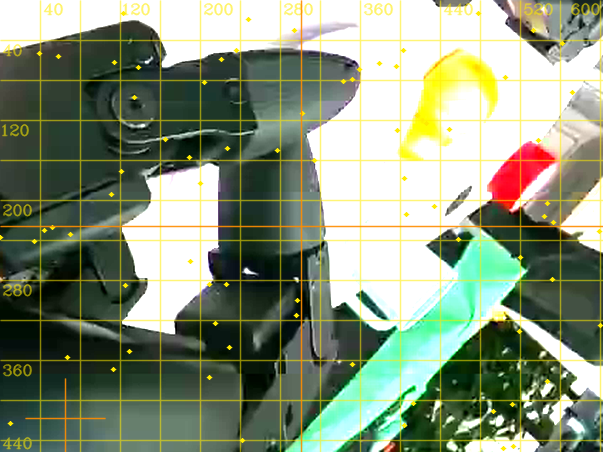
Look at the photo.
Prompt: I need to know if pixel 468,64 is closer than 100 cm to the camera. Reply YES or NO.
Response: YES

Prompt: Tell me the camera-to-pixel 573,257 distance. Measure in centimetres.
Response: 162.8 cm

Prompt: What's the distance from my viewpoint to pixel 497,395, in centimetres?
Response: 426.1 cm

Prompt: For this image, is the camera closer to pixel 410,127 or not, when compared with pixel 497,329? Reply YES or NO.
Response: YES

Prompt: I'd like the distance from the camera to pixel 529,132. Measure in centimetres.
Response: 79.8 cm

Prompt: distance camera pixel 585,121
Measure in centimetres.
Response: 220.0 cm

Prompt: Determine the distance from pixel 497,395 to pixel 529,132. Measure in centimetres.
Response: 390.9 cm

